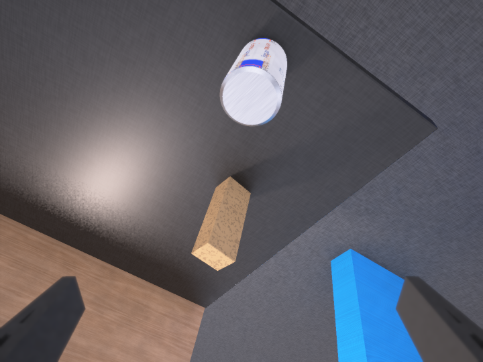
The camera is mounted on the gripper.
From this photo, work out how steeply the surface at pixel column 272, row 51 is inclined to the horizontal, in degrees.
90
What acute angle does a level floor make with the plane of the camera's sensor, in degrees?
40
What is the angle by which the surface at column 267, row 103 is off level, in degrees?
0
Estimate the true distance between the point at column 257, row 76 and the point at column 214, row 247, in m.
0.244
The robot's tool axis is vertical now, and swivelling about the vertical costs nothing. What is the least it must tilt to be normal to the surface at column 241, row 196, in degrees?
90
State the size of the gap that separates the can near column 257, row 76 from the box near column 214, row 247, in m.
0.176
